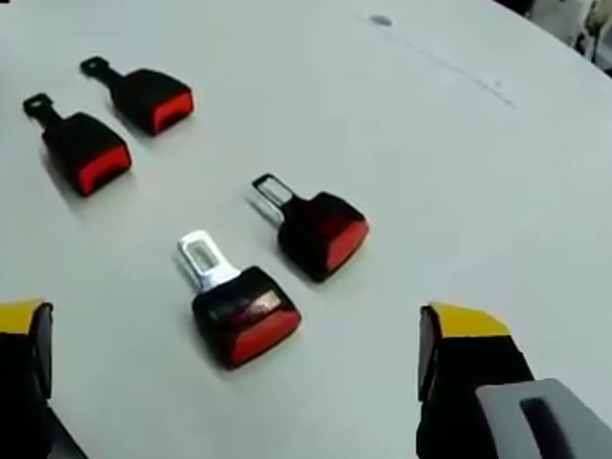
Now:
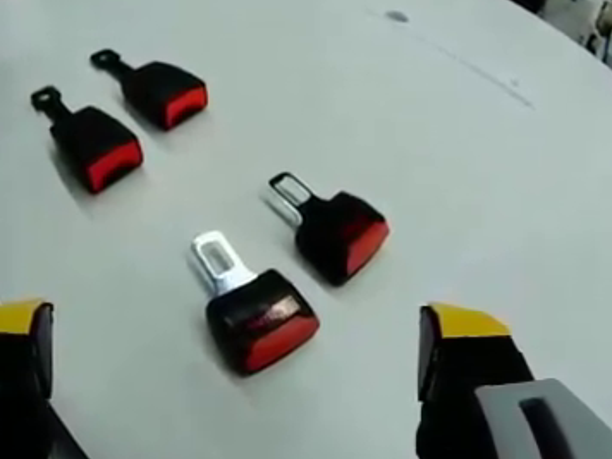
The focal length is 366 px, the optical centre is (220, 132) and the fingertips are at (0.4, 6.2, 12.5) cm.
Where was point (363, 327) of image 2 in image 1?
[345, 321]
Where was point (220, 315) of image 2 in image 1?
[206, 310]
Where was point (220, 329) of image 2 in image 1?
[206, 324]
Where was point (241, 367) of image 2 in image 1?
[226, 360]
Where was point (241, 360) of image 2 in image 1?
[226, 354]
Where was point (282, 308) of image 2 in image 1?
[264, 303]
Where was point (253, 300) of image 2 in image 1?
[236, 295]
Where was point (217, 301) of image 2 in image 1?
[202, 297]
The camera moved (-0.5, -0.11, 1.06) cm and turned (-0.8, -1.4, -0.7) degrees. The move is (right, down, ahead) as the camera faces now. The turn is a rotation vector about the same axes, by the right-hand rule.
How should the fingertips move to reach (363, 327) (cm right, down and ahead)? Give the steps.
Same point in image 1: (345, 321)
Lens distortion: too large to triangulate
Depth by eye ≈ 19.5 cm
Right of the camera ≈ 9.0 cm
Down from the camera ≈ 12.3 cm
From the fingertips = (right, down, depth) − fingertips = (9.0, 12.3, 19.5) − (0.4, 6.2, 12.5) = (8.6, 6.1, 7.0) cm
Would the fingertips close on that exact spot? no
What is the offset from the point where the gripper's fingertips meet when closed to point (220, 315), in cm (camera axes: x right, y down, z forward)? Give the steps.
Same point in image 1: (206, 310)
Lens distortion: large, but it mostly cancels out here
Corrected for the turn = (206, 310) rotated by (0.8, 1.4, 0.7) degrees = (213, 303)
Disparity in y = 303 − 315 = -12 px
Pixels from centre = 303 − 132 = 171 px
Depth = (focal length × move down − pixels from centre × move ahead) / disparity = (366 × (-0.11) − 171 × 1.06) / (-12) = (-40.26 − 181.26) / (-12) = -221.52 / (-12) = 18.5 cm
Right of the camera ≈ 0.0 cm
Down from the camera ≈ 10.2 cm
From the fingertips = (right, down, depth) − fingertips = (0.0, 10.2, 18.5) − (0.4, 6.2, 12.5) = (-0.4, 4.0, 6.0) cm
Would the fingertips close on that exact spot? no
